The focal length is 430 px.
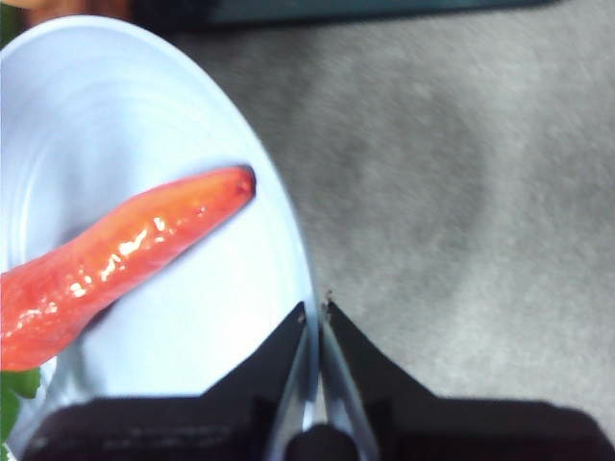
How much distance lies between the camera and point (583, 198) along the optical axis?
175mm

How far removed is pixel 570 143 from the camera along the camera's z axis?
0.178 metres

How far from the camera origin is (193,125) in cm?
15.4

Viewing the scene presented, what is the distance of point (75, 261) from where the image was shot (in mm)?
159

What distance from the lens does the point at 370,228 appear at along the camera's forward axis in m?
0.215

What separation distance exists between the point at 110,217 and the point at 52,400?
3.83 inches

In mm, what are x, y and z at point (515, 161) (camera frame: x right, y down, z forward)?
(86, -29, 187)

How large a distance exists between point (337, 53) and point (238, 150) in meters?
0.108

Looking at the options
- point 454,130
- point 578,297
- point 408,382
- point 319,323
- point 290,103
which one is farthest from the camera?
point 290,103

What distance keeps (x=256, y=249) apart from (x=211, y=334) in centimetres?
4.0

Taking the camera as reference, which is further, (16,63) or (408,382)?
(16,63)

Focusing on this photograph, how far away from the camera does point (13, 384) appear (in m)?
0.189

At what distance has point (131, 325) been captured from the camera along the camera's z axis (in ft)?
0.596

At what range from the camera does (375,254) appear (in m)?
0.214

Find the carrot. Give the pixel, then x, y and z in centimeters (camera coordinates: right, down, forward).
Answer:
[115, 258], at (-7.1, 1.1, 15.5)

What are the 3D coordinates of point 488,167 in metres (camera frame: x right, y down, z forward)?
(0.076, -0.027, 0.191)

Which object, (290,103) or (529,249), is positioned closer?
(529,249)

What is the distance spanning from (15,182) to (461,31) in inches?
8.18
